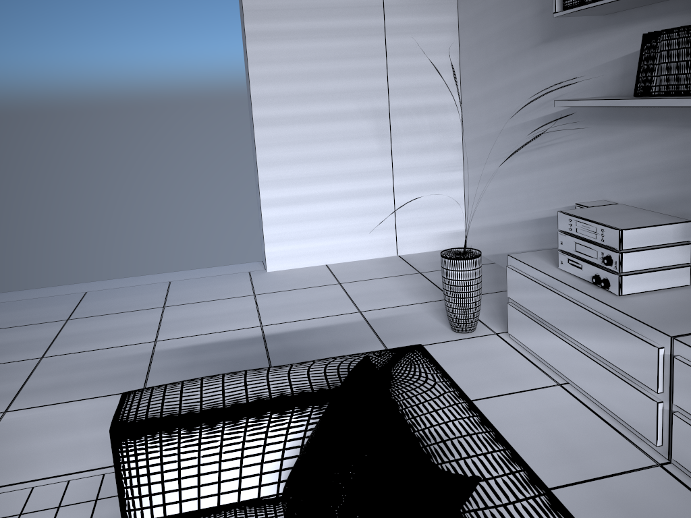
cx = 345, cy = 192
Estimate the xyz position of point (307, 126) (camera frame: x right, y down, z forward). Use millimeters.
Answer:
(-292, -508, 4548)

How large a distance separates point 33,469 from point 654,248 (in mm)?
2536

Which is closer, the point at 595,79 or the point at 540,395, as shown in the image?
the point at 540,395

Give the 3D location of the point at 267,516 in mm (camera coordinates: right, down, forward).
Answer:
(-193, 803, 1476)

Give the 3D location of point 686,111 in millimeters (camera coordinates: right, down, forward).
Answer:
(1447, -345, 2522)

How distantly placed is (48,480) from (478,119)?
3.53m

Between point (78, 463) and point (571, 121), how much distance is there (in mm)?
2902

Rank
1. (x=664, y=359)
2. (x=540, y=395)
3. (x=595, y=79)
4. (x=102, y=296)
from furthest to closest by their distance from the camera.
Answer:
(x=102, y=296), (x=595, y=79), (x=540, y=395), (x=664, y=359)

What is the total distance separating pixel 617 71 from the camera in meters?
2.93

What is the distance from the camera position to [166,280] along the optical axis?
15.2 feet

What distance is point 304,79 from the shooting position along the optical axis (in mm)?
4495

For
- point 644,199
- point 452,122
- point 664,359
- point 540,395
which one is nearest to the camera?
point 664,359

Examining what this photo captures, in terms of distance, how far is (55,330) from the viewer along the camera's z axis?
3689mm

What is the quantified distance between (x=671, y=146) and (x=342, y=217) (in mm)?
2577

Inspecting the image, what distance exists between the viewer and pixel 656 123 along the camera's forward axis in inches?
106

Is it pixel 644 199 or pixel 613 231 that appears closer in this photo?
pixel 613 231

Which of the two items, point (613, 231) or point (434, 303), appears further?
point (434, 303)

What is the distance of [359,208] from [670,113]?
2539 mm

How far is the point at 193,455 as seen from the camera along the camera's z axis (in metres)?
1.48

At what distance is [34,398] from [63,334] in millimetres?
854

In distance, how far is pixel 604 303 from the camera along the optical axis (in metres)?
2.30

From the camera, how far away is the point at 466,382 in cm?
268

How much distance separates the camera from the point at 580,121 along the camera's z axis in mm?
3258
